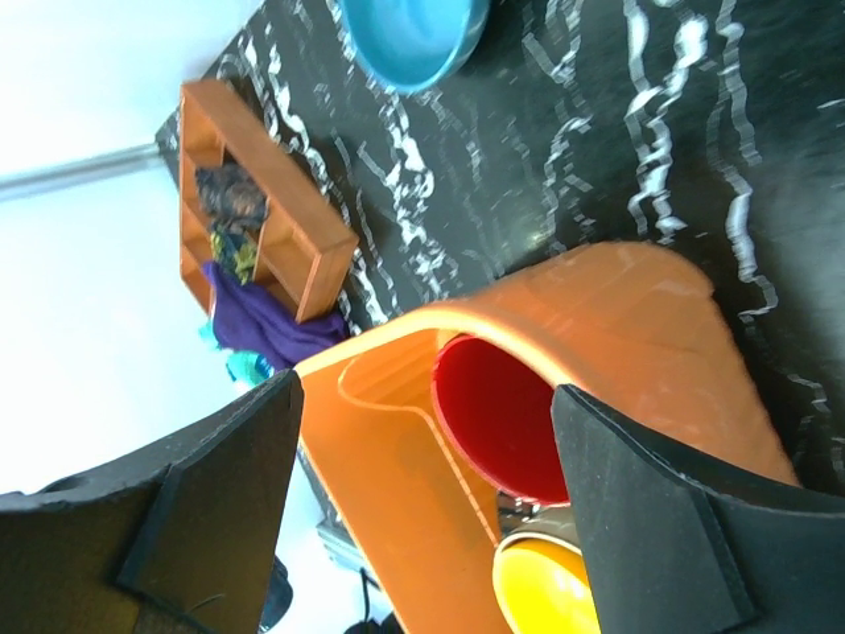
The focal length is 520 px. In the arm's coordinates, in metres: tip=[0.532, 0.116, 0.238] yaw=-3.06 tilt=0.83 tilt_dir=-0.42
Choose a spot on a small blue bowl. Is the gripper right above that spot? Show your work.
Small blue bowl: at (412, 42)
Going straight down, the gripper lands at: (700, 214)
Offset right in the image ≈ -0.205 m
Offset up in the image ≈ 0.086 m
Image right, in the arm's axes = (cos(yaw), sin(yaw)) = (cos(-3.06), sin(-3.06)) = (-0.997, -0.082)
Image up, in the arm's axes = (-sin(yaw), cos(yaw)) = (0.082, -0.997)
Move = offset right × image right + offset up × image up = -0.205 × (-0.997, -0.082) + 0.086 × (0.082, -0.997) = (0.211, -0.069) m
New position = tip + move = (0.532, 0.116) + (0.211, -0.069) = (0.743, 0.047) m
Distance to move = √(0.211² + (-0.069)²) = 0.222 m
Lined up (within 0.02 m)? 0.222 ≥ 0.02, so no
